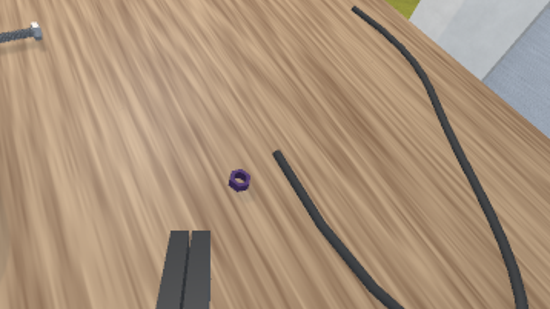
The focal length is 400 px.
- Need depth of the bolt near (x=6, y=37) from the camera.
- 21.0 cm.
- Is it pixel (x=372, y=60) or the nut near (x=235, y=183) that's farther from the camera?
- Pixel (x=372, y=60) is further away.
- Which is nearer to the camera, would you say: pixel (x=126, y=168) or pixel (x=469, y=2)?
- Pixel (x=126, y=168) is closer to the camera.
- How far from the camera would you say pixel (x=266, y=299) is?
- 16.8 cm from the camera.
